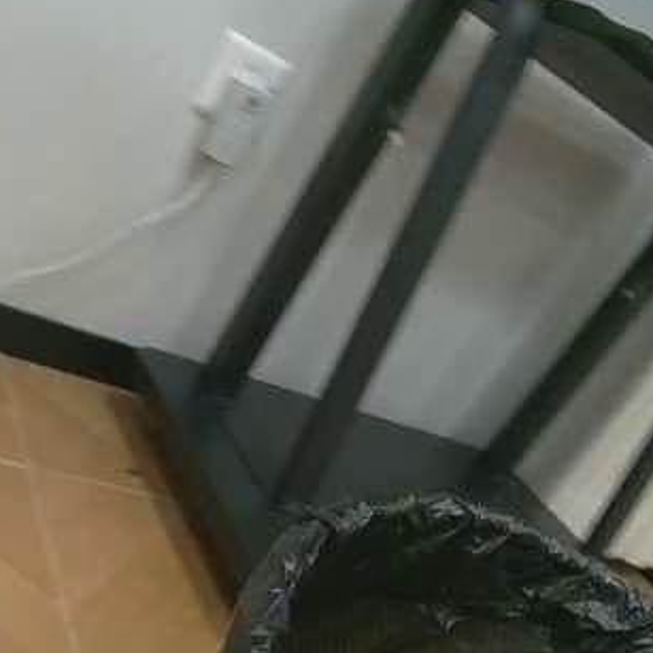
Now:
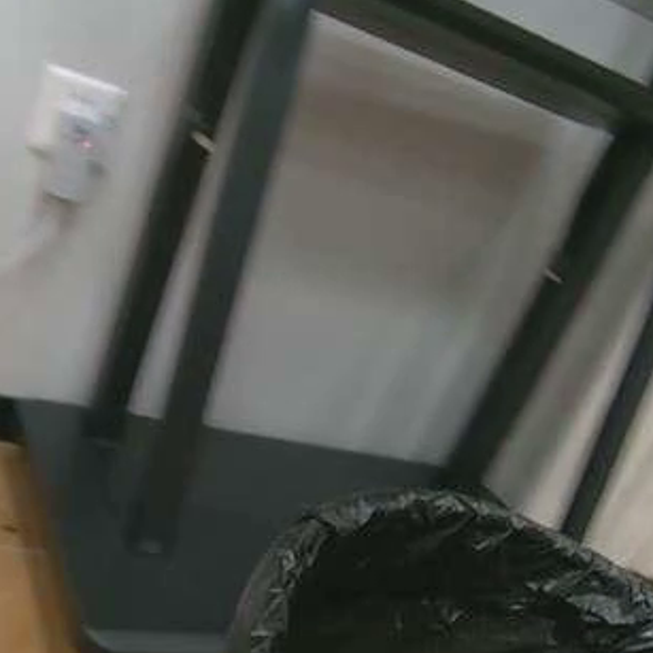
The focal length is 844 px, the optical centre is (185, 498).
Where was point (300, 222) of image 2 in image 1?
hidden
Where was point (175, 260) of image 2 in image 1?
[322, 240]
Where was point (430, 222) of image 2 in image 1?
[518, 226]
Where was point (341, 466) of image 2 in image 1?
[403, 440]
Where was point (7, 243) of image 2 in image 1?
[151, 196]
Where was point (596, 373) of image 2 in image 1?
[636, 382]
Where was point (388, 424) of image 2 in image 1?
[438, 403]
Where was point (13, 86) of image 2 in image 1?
[192, 47]
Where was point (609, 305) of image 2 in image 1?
out of view
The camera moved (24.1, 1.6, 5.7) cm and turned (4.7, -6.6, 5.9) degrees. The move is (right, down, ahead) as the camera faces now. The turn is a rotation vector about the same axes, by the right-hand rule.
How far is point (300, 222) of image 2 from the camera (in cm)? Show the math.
Match in image 1: hidden, so can't triangulate
Depth ≈ 101.5 cm
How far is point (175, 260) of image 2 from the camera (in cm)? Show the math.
Match in image 1: (322, 240)
Lens distortion: small
Without the rotation = (322, 240) rotated by (-4.7, 6.6, -5.9) degrees = (396, 291)
Shift in x = 396 − 175 = 221 px
Pixels from centre = 396 − 185 = 211 px
Depth = (focal length × move right − pixels from centre × move ahead) ÷ shift = (844 × 24.1 − 211 × 5.7) ÷ 221 = (20340.4 − 1202.7) ÷ 221 = 19137.7 ÷ 221 = 86.6 cm
